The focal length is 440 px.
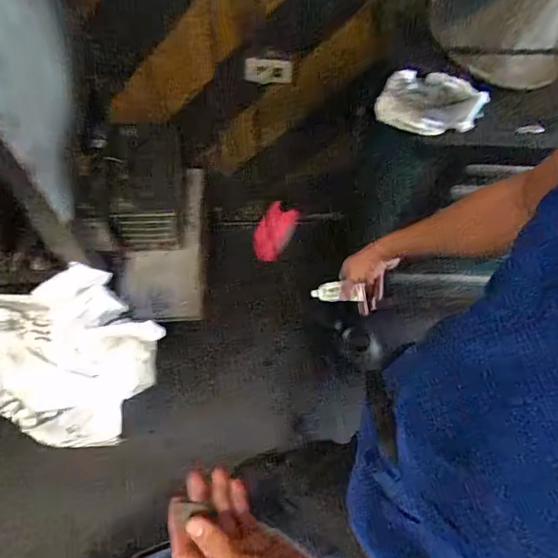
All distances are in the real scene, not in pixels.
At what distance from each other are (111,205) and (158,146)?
24.5 cm

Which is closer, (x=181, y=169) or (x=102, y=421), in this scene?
(x=102, y=421)

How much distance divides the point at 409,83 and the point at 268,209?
89.8 centimetres

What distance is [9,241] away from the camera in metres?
1.12

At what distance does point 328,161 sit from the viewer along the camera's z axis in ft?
5.33

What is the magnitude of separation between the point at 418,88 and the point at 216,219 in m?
0.96

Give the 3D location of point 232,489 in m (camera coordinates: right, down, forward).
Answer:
(-0.045, 0.204, 0.427)

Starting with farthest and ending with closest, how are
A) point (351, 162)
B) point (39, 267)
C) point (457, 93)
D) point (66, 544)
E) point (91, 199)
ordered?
1. point (351, 162)
2. point (66, 544)
3. point (39, 267)
4. point (91, 199)
5. point (457, 93)

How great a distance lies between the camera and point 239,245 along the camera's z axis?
5.621ft

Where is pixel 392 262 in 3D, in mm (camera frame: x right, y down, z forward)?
(197, -28, 766)

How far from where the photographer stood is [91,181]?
44.18 inches

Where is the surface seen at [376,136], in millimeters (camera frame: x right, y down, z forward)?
(344, -506, 1562)

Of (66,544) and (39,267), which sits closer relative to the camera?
(39,267)

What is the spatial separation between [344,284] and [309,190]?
95.9 cm

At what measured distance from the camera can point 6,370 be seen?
1050 mm

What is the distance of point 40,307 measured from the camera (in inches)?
41.24

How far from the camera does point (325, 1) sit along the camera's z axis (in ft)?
3.40

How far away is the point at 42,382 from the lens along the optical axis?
1067 millimetres

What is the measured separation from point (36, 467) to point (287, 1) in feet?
5.04

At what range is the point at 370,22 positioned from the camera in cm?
113.6

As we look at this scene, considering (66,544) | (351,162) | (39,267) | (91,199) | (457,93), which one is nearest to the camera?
(457,93)

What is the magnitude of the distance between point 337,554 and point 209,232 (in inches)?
43.23

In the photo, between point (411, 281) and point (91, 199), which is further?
point (411, 281)
